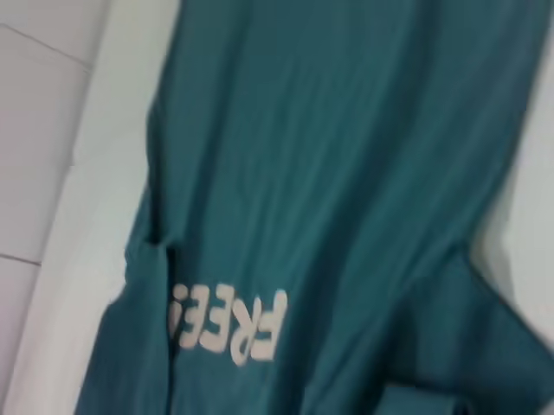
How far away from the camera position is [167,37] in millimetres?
730

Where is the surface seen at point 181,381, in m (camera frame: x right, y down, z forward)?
(-0.084, 0.144, 0.442)

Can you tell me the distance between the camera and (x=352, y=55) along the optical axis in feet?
1.30

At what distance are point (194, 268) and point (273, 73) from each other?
0.627 feet

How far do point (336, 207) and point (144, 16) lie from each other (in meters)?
0.63

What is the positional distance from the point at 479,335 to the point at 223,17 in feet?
1.55

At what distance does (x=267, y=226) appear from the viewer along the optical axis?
1.350ft

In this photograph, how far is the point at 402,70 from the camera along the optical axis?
34.7 centimetres

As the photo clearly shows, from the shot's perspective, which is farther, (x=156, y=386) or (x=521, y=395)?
(x=156, y=386)

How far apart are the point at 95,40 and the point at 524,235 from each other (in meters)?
0.94

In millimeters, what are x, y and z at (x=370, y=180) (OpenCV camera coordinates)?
(56, -19, 337)

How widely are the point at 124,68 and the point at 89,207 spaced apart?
234 millimetres

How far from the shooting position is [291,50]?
46.5cm

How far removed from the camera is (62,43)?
96.0 centimetres

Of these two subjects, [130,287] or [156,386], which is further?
[130,287]

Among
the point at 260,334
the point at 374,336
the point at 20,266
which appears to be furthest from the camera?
the point at 20,266

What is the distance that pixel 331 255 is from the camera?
34.2 cm

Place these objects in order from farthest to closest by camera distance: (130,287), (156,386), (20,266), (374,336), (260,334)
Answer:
1. (20,266)
2. (130,287)
3. (156,386)
4. (260,334)
5. (374,336)

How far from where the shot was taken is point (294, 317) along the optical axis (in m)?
0.34

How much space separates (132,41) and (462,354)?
30.07 inches

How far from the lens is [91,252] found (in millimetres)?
713

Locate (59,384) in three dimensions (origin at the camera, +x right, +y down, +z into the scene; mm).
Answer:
(-278, 218, 662)

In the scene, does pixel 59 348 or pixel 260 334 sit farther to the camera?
pixel 59 348
